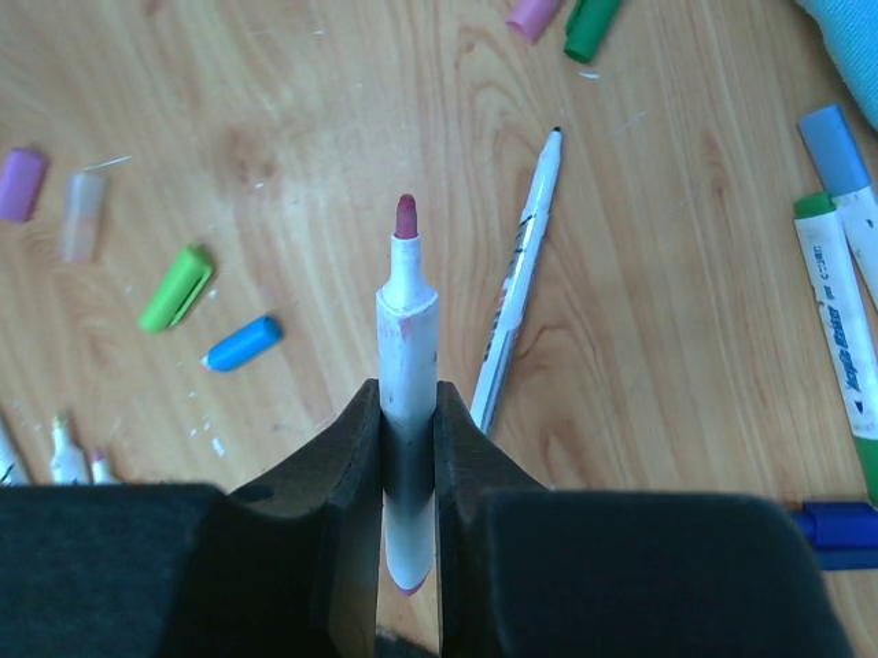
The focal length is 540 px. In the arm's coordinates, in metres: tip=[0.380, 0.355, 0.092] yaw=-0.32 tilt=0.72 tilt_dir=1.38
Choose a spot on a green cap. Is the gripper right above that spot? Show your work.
Green cap: at (818, 204)
Going straight down, the gripper lands at: (439, 346)
Error right in the picture ≈ 0.133 m
Error up in the picture ≈ 0.056 m
Picture right, in the arm's axes = (cos(yaw), sin(yaw)) = (cos(-0.32), sin(-0.32)) = (0.949, -0.315)
Picture up, in the arm's axes = (-sin(yaw), cos(yaw)) = (0.315, 0.949)
Move = error right * picture right + error up * picture up = 0.133 * (0.949, -0.315) + 0.056 * (0.315, 0.949) = (0.144, 0.011) m
Target = tip + move = (0.380, 0.355) + (0.144, 0.011) = (0.524, 0.366) m
Distance to move = sqrt(0.144^2 + 0.011^2) = 0.144 m
Lined up (within 0.02 m)? 0.144 >= 0.02, so no
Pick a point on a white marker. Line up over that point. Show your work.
White marker: at (69, 459)
Going straight down, the gripper lands at: (439, 346)
Error right in the picture ≈ -0.174 m
Error up in the picture ≈ -0.058 m
Picture right, in the arm's axes = (cos(yaw), sin(yaw)) = (cos(-0.32), sin(-0.32)) = (0.949, -0.315)
Picture up, in the arm's axes = (-sin(yaw), cos(yaw)) = (0.315, 0.949)
Move = error right * picture right + error up * picture up = -0.174 * (0.949, -0.315) + (-0.058) * (0.315, 0.949) = (-0.183, 0.000) m
Target = tip + move = (0.380, 0.355) + (-0.183, 0.000) = (0.197, 0.355) m
Distance to move = sqrt((-0.183)^2 + 0.000^2) = 0.183 m
Lined up before moving (within 0.02 m)? 0.183 >= 0.02, so no
